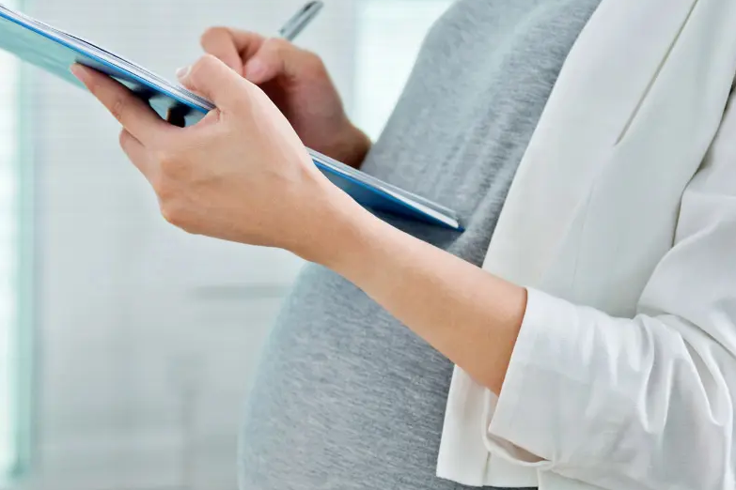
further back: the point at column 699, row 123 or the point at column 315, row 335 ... The point at column 315, row 335
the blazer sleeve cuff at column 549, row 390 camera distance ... 61.2 cm
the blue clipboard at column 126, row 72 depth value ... 59.1 cm
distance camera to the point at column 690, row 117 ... 62.9 cm
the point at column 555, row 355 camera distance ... 61.0 cm
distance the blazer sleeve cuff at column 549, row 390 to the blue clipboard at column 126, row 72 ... 25.0 cm
